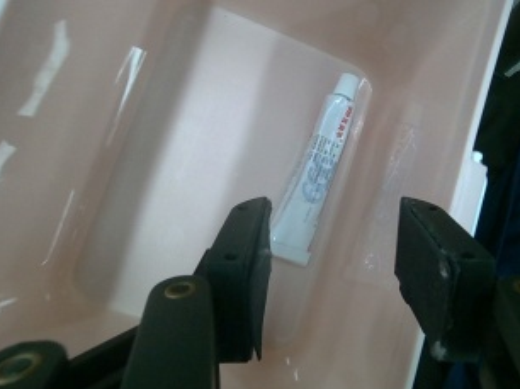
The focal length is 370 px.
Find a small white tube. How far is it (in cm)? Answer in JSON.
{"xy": [325, 162], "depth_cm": 24.1}
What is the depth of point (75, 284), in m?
0.217
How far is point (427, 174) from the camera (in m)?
0.159
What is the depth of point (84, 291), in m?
0.218
